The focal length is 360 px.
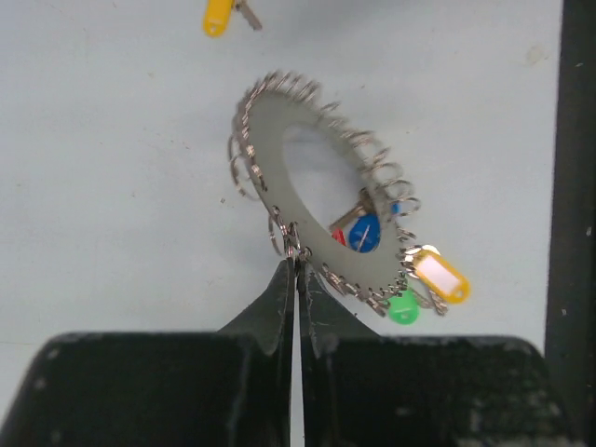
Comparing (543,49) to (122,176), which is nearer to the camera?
(543,49)

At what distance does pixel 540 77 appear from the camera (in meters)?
0.257

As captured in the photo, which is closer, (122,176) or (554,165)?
(554,165)

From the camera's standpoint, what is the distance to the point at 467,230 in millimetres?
264

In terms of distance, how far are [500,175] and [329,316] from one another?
0.227m

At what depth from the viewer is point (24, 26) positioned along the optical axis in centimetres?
35.3

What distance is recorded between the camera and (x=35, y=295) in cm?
34.9

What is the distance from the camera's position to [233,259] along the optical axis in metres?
0.304

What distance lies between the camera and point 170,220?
317mm

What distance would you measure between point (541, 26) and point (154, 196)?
1.082 feet

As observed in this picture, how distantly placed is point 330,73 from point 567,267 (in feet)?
0.737

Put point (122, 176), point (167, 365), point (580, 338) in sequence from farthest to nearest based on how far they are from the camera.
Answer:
point (122, 176), point (580, 338), point (167, 365)

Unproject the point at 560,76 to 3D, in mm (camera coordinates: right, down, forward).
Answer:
(183, -106, 255)

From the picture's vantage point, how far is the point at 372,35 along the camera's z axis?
280 millimetres

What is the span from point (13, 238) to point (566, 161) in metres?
0.485

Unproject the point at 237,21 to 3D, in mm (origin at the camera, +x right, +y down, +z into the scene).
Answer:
(-53, -172, 304)

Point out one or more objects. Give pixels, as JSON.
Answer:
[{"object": "keyring", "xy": [271, 140]}]

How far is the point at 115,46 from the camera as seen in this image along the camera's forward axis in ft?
1.085
